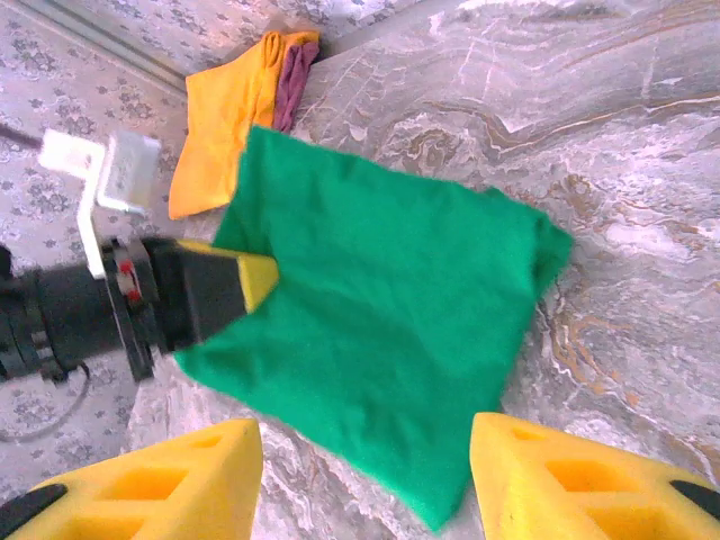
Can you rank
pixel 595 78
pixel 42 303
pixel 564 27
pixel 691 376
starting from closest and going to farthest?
pixel 691 376, pixel 42 303, pixel 595 78, pixel 564 27

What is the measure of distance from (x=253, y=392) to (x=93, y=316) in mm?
103

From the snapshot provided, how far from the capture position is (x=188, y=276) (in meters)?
0.251

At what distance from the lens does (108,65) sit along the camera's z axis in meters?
0.627

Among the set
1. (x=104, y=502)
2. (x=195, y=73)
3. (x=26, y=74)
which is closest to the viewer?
(x=104, y=502)

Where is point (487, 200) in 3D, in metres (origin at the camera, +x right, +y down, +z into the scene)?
(0.074, -0.041, 0.259)

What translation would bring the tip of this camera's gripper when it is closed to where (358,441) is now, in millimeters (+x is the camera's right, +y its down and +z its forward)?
(-3, 65, 164)

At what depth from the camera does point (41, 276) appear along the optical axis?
233mm

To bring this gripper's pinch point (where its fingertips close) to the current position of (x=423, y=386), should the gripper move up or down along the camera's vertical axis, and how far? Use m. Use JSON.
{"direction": "down", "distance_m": 0.033}

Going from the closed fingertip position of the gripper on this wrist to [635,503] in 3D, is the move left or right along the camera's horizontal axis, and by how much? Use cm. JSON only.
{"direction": "right", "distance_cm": 3.6}

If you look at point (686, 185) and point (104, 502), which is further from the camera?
point (686, 185)

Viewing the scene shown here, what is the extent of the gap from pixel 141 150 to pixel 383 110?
223mm

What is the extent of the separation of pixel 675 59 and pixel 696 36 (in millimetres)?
13

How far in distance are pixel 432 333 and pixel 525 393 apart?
2.39 inches

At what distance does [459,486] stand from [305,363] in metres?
0.113

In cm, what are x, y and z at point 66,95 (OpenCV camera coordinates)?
(-40.4, -24.1, 59.6)

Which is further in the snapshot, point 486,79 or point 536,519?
point 486,79

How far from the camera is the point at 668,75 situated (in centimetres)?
23.1

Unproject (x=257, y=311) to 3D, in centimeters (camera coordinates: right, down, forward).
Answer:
(-6.8, 2.7, 28.7)

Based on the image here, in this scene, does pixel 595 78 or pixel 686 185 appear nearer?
pixel 686 185

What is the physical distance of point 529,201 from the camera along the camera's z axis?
0.269m

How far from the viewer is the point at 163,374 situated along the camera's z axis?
1.857 feet

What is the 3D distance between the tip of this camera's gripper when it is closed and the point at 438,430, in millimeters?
171

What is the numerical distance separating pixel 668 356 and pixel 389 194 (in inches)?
6.63

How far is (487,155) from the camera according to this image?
0.300 metres

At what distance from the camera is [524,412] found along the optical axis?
0.239 metres

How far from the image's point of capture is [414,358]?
0.264 meters
